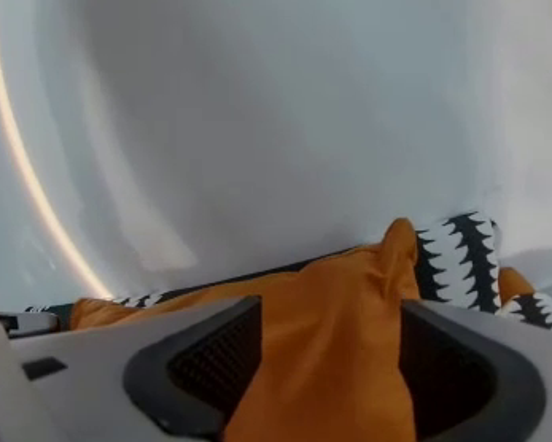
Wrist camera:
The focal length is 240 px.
1. At what distance from the camera does the spot at column 497, row 27 appear in inches? Format: JSON
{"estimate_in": 5.2}
2. How far is the spot at column 408, row 67 from where the picture was taken in inches? Format: JSON
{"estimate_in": 7.3}
3. Compute the depth of the spot at column 342, row 45 in camera coordinates. Answer in inches. Format: JSON
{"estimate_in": 7.5}
4. Between the spot at column 207, row 277 and the spot at column 306, row 172, which is at greater depth? Format: JSON
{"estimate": "spot at column 207, row 277"}
5. farther from camera: the spot at column 120, row 110 or the spot at column 506, row 188? Format: JSON
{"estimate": "spot at column 120, row 110"}
6. In three-dimensional space, how far apart are the spot at column 120, row 110 and the spot at column 207, row 277 in inches? Format: JSON
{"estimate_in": 10.6}
